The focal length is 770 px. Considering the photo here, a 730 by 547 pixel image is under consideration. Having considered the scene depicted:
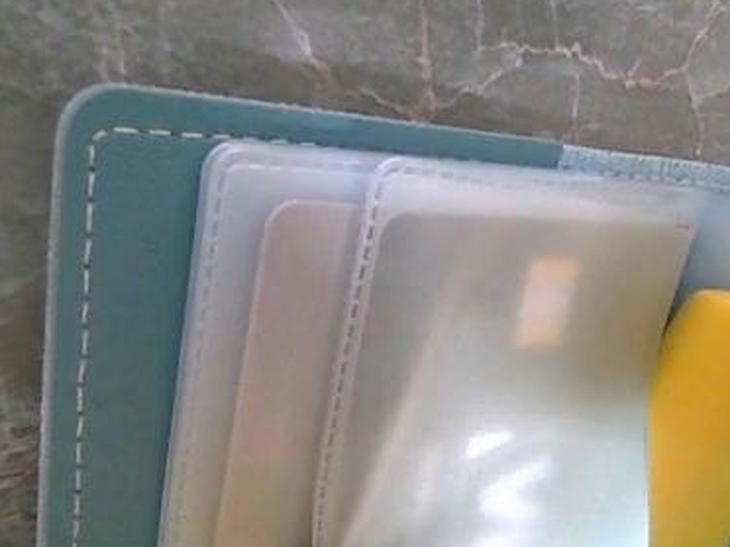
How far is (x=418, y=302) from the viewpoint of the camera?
0.294 ft

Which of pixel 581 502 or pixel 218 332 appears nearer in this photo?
pixel 218 332

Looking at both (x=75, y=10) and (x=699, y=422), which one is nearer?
(x=75, y=10)

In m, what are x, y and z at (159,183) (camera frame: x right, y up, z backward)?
(-0.020, 0.009, -0.075)

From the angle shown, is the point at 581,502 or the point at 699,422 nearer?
the point at 699,422

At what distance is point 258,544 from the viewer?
0.089 meters

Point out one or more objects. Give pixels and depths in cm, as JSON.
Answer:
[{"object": "holder", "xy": [103, 414], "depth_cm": 7.9}]

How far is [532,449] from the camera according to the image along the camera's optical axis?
10.5 centimetres

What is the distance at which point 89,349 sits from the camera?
76 millimetres

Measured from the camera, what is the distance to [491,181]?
0.090 metres

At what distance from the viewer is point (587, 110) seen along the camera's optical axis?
101 millimetres

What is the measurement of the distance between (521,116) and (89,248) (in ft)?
0.175

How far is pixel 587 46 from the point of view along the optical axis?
3.86 inches

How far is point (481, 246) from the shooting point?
3.59 inches

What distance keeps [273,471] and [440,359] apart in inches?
0.94

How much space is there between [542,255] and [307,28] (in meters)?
0.039

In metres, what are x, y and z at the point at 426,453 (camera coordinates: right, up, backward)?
(0.008, -0.023, -0.096)

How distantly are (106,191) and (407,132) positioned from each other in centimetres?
3.3
